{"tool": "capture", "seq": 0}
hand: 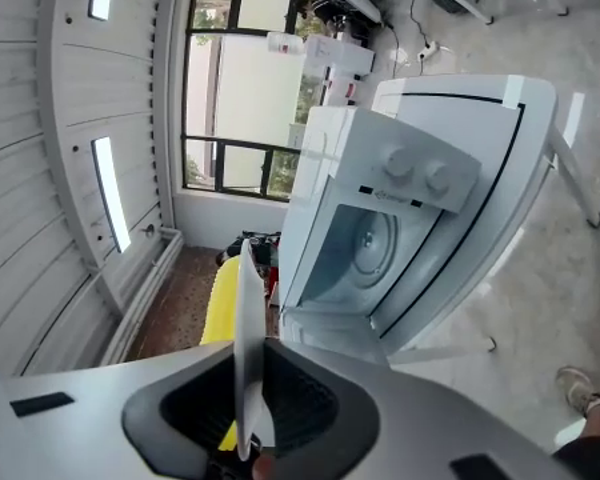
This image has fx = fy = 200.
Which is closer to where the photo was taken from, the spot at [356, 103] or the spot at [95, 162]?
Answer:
spot at [95, 162]
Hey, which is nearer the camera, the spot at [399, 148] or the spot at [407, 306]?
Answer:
spot at [399, 148]
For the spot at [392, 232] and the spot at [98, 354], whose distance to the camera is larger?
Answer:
spot at [98, 354]
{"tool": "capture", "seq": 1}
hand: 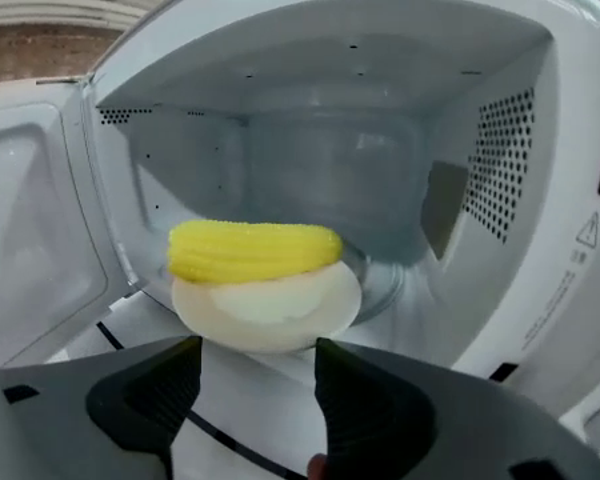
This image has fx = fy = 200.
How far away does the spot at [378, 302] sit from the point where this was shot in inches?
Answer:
7.4
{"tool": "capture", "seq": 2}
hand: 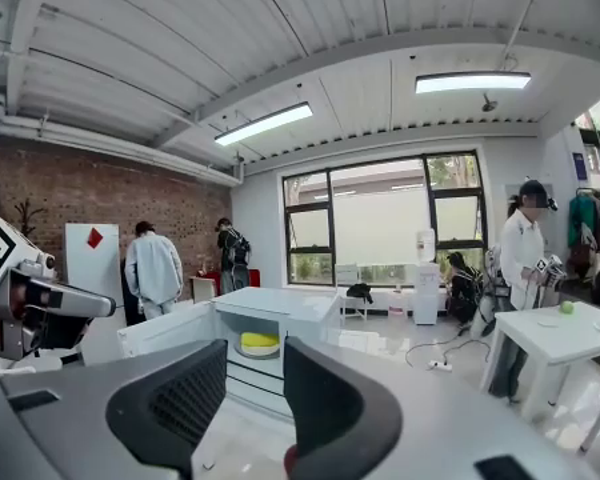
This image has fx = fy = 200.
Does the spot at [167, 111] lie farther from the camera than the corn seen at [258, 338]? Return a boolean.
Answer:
true
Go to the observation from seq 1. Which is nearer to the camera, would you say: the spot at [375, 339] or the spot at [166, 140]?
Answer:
spot at [375, 339]
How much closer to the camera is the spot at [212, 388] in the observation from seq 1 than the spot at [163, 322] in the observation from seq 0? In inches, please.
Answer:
86.3
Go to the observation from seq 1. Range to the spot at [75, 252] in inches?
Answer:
4.5
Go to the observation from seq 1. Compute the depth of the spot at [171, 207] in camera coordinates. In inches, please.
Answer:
8.5
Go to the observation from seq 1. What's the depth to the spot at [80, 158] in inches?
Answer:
4.1
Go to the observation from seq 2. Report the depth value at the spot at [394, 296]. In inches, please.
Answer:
113.2
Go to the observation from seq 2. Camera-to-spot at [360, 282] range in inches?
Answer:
143.9
